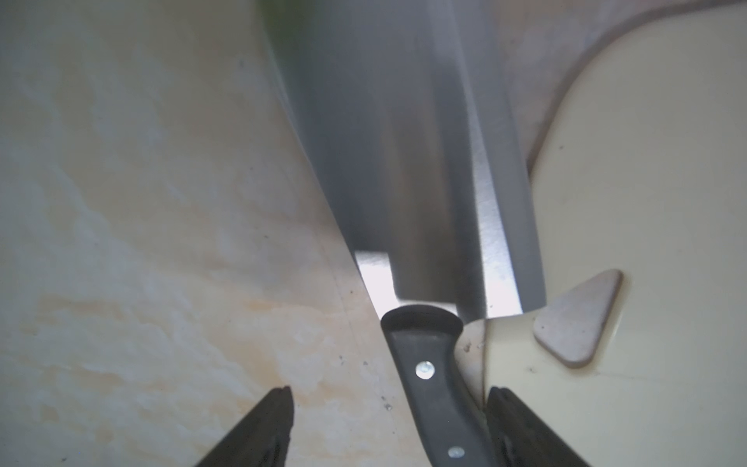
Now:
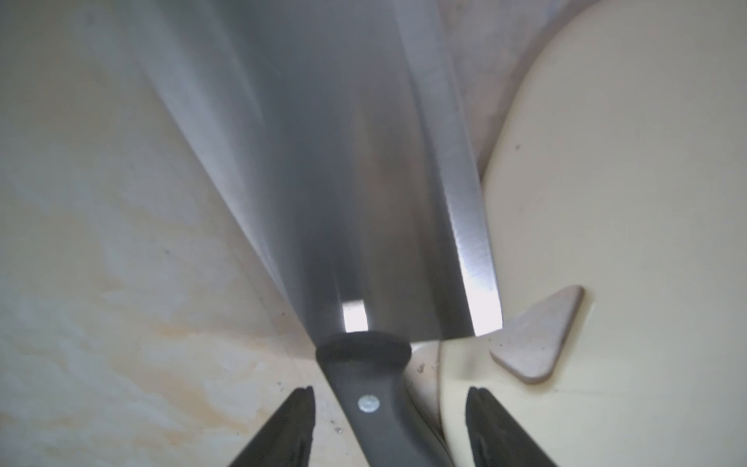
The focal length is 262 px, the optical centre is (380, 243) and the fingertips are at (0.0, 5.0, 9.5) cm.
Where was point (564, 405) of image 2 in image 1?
[604, 388]
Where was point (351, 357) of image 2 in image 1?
[413, 325]
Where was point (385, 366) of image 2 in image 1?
[441, 335]
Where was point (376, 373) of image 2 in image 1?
[433, 340]
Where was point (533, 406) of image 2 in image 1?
[574, 389]
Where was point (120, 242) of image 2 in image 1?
[231, 228]
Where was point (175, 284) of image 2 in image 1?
[268, 264]
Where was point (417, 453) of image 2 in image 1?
[464, 424]
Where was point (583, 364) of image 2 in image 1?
[623, 348]
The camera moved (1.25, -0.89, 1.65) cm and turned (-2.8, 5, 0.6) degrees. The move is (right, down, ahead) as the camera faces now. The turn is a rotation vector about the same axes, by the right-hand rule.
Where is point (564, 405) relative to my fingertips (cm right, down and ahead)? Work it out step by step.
In image 1: (604, 388)
Lens distortion: small
Corrected for the turn = (604, 388) rotated by (2.8, -5, -0.6) degrees = (564, 361)
Parallax in y = 361 − 405 = -44 px
Pixels from centre = 361 − 243 = 118 px
Depth = (focal length × move down − pixels from centre × move ahead) / parallax = (262 × (-0.89) − 118 × 1.65) / (-44) = (-233.18 − 194.7) / (-44) = -427.88 / (-44) = 9.7 cm
Right of the camera ≈ 6.8 cm
Down from the camera ≈ 5.6 cm
From the fingertips = (right, down, depth) − fingertips = (6.8, 5.6, 9.7) − (0.0, 5.0, 9.5) = (6.8, 0.6, 0.2) cm
Between the fingers? no
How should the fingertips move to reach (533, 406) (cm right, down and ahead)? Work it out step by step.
In image 1: (574, 389)
Lens distortion: small
Corrected for the turn = (574, 389) rotated by (2.8, -5, -0.6) degrees = (538, 363)
Parallax in y = 363 − 406 = -43 px
Pixels from centre = 363 − 243 = 120 px
Depth = (focal length × move down − pixels from centre × move ahead) / parallax = (262 × (-0.89) − 120 × 1.65) / (-43) = (-233.18 − 198) / (-43) = -431.18 / (-43) = 10.0 cm
Right of the camera ≈ 5.8 cm
Down from the camera ≈ 5.8 cm
From the fingertips = (right, down, depth) − fingertips = (5.8, 5.8, 10.0) − (0.0, 5.0, 9.5) = (5.8, 0.8, 0.5) cm
Between the fingers? no
